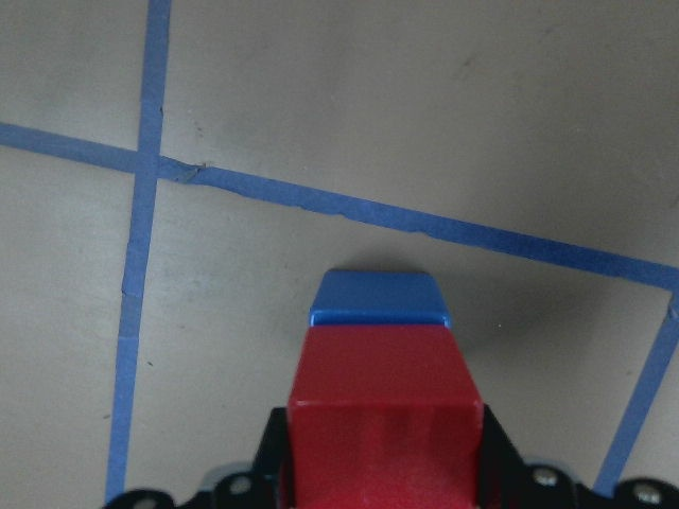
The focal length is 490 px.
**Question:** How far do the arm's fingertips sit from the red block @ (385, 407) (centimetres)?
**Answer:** I estimate 3.1 cm.

